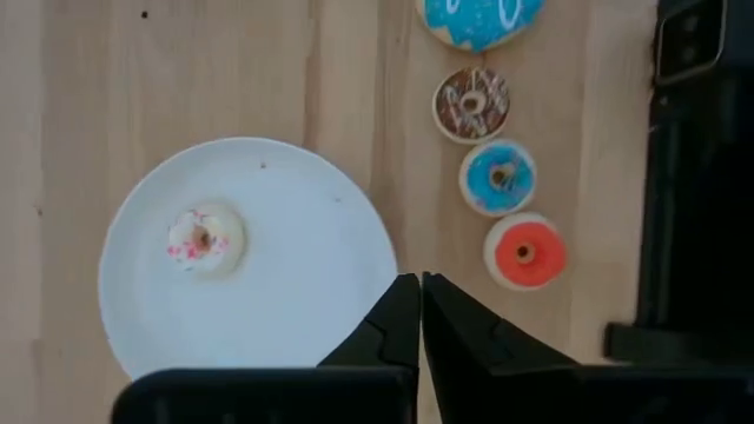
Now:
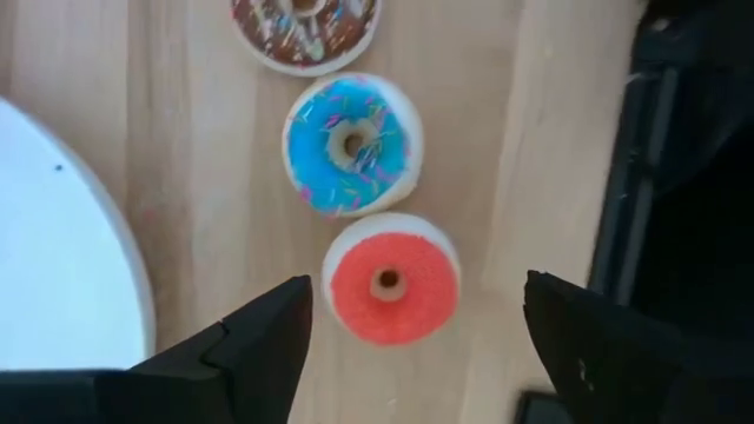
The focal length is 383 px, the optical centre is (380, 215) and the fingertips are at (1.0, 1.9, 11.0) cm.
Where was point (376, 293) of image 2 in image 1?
[517, 259]
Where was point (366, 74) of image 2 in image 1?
[506, 140]
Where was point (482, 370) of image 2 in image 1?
[580, 305]
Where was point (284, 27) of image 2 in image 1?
[466, 121]
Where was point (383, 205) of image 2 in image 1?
[519, 208]
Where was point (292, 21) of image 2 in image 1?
[470, 118]
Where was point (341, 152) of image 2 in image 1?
[492, 181]
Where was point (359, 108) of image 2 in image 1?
[504, 159]
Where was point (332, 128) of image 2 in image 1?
[490, 170]
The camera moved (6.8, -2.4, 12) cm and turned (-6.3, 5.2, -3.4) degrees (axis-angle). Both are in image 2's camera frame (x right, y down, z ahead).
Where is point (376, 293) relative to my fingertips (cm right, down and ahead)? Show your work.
Same point in image 1: (517, 259)
Lens distortion: small
Corrected for the turn = (517, 259) rotated by (6.3, -5.2, 3.4) degrees = (477, 223)
Shift in x = 477 - 376 = 101 px
Pixels from centre = 477 - 380 = 97 px
Depth = (focal length · move right - pixels from centre · move ahead) / shift = (383 · 6.8 - 97 · 12) / 101 = (2604.4 - 1164) / 101 = 1440.4 / 101 = 14.3 cm
Right of the camera = (x - centre x) · depth / focal length = (376 - 380) · 14.3 / 383 = -0.1 cm
Down from the camera = (y - centre y) · depth / focal length = (293 - 215) · 14.3 / 383 = 2.9 cm
From the fingertips = (right, down, depth) - fingertips = (-0.1, 2.9, 14.3) - (1.0, 1.9, 11.0) = (-1.1, 1.0, 3.3) cm
Between the fingers? no
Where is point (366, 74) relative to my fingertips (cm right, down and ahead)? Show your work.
Same point in image 1: (506, 140)
Lens distortion: small
Corrected for the turn = (506, 140) rotated by (6.3, -5.2, 3.4) degrees = (477, 104)
Shift in x = 477 - 366 = 111 px
Pixels from centre = 477 - 380 = 97 px
Depth = (focal length · move right - pixels from centre · move ahead) / shift = (383 · 6.8 - 97 · 12) / 111 = (2604.4 - 1164) / 111 = 1440.4 / 111 = 13.0 cm
Right of the camera = (x - centre x) · depth / focal length = (366 - 380) · 13.0 / 383 = -0.5 cm
Down from the camera = (y - centre y) · depth / focal length = (74 - 215) · 13.0 / 383 = -4.8 cm
From the fingertips = (right, down, depth) - fingertips = (-0.5, -4.8, 13.0) - (1.0, 1.9, 11.0) = (-1.5, -6.7, 2.0) cm
Between the fingers? no
